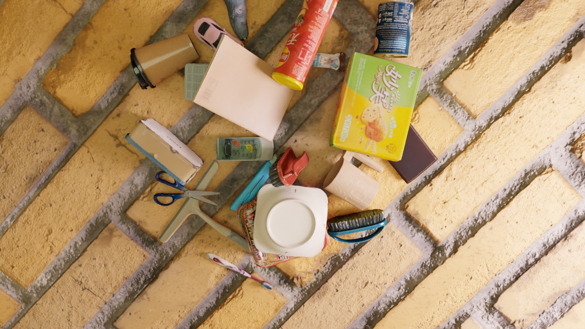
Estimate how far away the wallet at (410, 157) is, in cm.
98.9
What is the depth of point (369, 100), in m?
0.893
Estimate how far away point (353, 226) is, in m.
0.977
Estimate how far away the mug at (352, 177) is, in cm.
97.7
